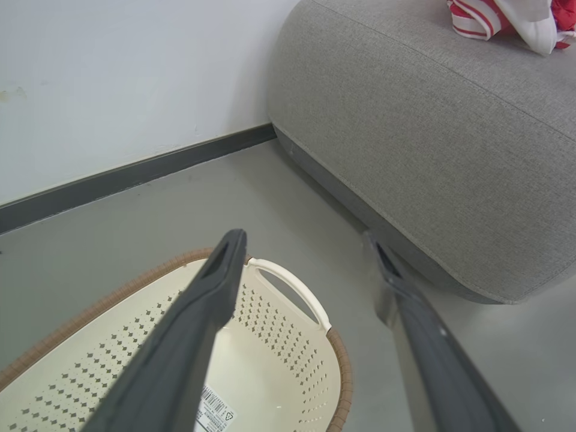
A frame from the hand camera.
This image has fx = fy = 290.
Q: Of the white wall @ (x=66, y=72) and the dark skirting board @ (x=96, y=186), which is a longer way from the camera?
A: The dark skirting board
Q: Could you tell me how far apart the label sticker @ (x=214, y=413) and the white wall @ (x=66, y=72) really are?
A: About 49.8 cm
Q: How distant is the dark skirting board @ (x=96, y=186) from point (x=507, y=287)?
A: About 67.8 cm
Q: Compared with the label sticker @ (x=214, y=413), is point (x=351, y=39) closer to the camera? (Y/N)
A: N
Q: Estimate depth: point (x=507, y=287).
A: About 36.7 cm
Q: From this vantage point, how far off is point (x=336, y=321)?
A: About 46.3 cm
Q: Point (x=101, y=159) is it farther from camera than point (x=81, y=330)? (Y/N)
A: Y
